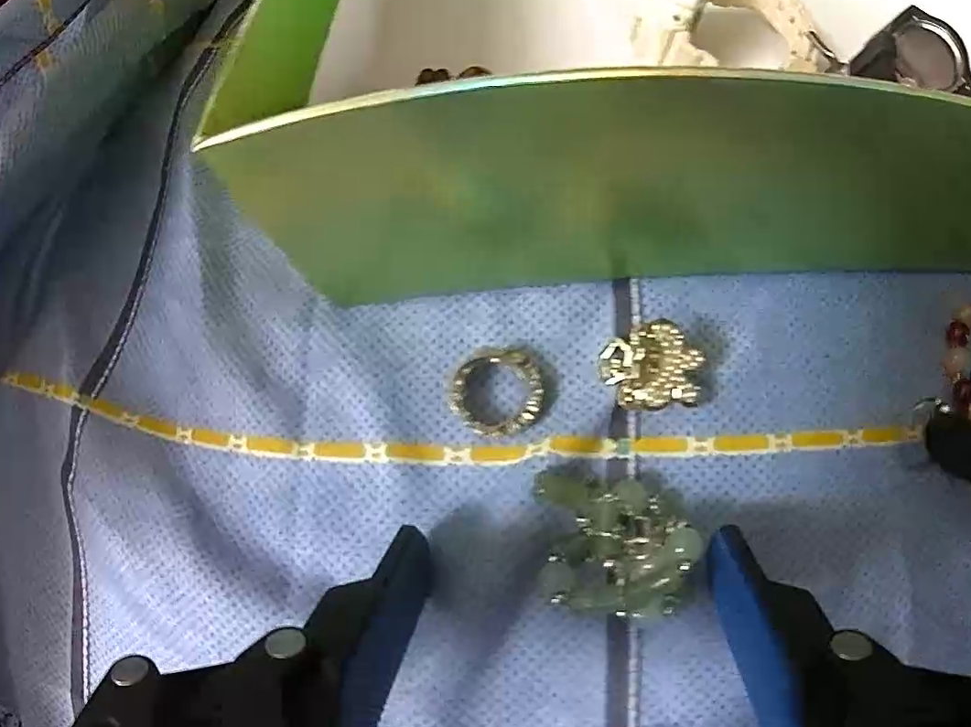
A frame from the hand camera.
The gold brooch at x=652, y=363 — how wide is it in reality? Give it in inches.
1.0 inches

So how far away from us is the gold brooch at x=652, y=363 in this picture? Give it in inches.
5.0 inches

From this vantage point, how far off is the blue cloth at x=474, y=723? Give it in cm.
10.8 centimetres

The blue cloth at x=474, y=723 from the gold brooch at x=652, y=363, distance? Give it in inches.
3.6 inches

